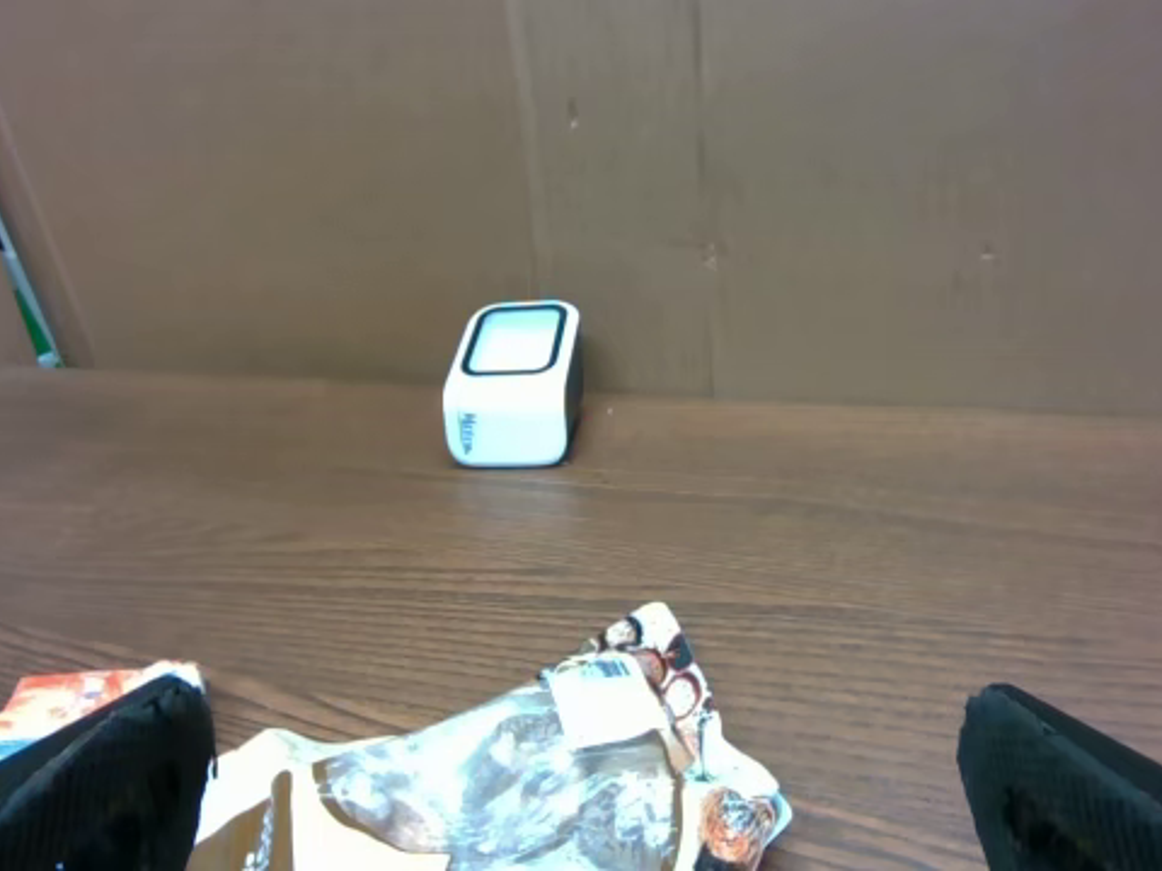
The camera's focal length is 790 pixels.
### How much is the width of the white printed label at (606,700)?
0.037m

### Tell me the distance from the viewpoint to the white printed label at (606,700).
0.309m

